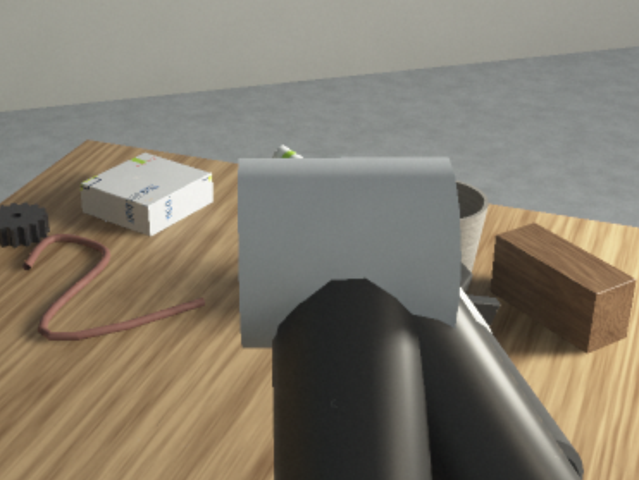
**what is distance of the box at pixel (147, 193) to the camera**
Around 37.4in.

**Along the viewing direction, how far away is the spot at (534, 305)?**
Around 32.6in.

**please estimate depth for the gear at pixel (16, 224)**
Around 36.3in.

**What's the camera depth reading for the spot at (624, 313)?**
Around 31.4in.

**How far from the box at pixel (147, 193) is the gear at pixel (16, 224)?**
Around 4.2in.

**Depth check: is the spot at (40, 305) in front of the spot at (397, 460) from the camera's point of view?**
No.

**Is the distance from the camera to the spot at (331, 425) greater than the distance to the spot at (493, 222)?**
No.

**Where along the depth axis is the spot at (278, 205), counting from the camera?**
Around 12.3in.

